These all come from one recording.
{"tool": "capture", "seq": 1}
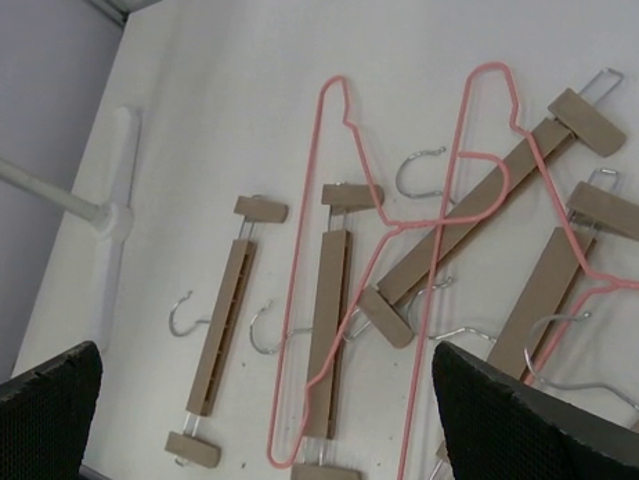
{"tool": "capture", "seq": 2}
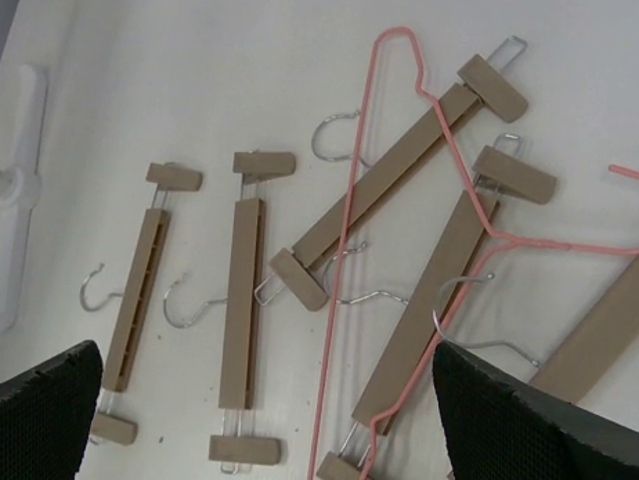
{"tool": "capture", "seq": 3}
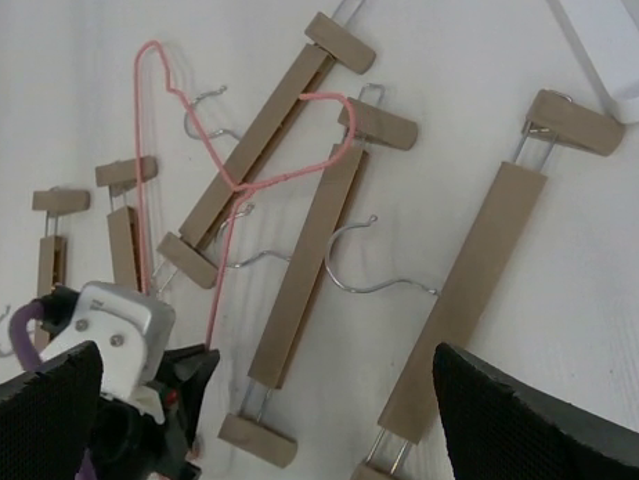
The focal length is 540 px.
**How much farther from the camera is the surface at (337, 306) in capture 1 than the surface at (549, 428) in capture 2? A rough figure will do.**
391 millimeters

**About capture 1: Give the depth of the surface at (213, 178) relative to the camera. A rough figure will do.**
661 millimeters

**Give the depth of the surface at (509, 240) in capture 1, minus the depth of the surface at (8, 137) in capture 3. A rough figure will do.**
-169 millimeters

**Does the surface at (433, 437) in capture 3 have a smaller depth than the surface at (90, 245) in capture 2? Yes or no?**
yes

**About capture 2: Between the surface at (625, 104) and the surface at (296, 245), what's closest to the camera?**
the surface at (625, 104)

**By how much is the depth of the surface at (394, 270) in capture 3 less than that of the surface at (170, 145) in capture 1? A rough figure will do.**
352 millimeters

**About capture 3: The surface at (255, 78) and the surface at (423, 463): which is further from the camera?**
the surface at (255, 78)

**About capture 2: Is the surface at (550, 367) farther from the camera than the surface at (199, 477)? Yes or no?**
no

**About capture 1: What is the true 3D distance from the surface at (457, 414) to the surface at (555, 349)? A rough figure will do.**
290 millimeters

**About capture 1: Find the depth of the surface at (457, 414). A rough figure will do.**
129 millimeters

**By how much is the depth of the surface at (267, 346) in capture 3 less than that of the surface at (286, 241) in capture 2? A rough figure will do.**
84 millimeters

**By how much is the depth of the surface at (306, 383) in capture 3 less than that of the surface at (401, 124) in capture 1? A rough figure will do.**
137 millimeters

